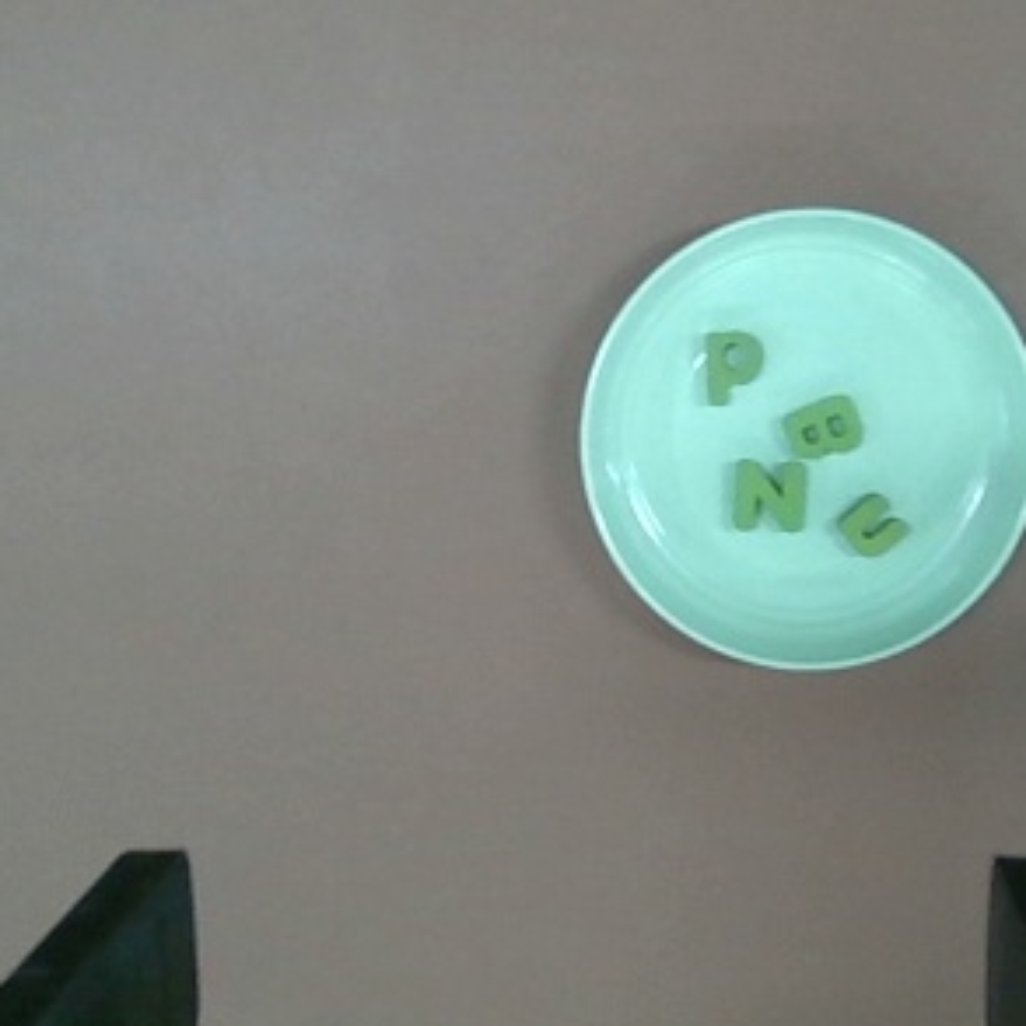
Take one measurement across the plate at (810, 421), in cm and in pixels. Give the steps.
Physical span ≈ 19.9 cm
Edge pixels: (812, 211), (812, 667)
Span in pixels = 667 - 211 = 456 px
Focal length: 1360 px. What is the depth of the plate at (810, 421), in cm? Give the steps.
Depth = focal length × physical span / span in pixels = 1360 × 19.9 / 456 = 59.4 cm
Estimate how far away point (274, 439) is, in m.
0.604
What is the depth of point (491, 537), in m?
0.610
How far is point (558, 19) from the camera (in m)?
0.596
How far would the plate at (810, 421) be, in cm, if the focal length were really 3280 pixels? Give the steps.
Depth = focal length × physical span / span in pixels = 3280 × 19.9 / 456 = 143.1 cm
